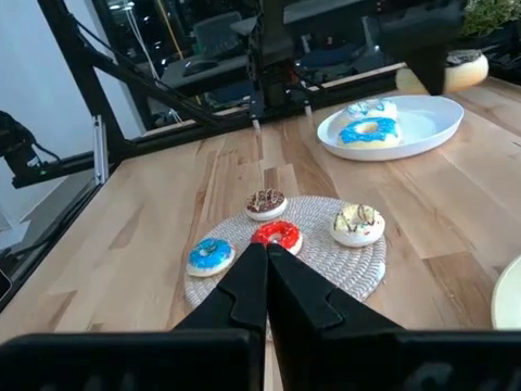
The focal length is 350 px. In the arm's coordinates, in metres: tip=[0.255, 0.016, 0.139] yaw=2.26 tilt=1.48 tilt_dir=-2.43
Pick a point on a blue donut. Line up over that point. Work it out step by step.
Blue donut: pixel (351, 136)
Spot straight below the gripper: below the picture
Error right in the picture: about 0.118 m
Error up in the picture: about 0.371 m
Picture right, in the arm's axes = (cos(yaw), sin(yaw)) = (cos(2.26), sin(2.26)) = (-0.636, 0.772)
Picture up, in the arm's axes = (-sin(yaw), cos(yaw)) = (-0.772, -0.636)
Move = error right * picture right + error up * picture up = 0.118 * (-0.636, 0.772) + 0.371 * (-0.772, -0.636) = (-0.361, -0.145) m
Target = tip + move = (0.255, 0.016) + (-0.361, -0.145) = (-0.106, -0.129) m
Distance to move = sqrt((-0.361)^2 + (-0.145)^2) = 0.389 m
Lined up already (within 0.02 m)? 0.389 >= 0.02, so no
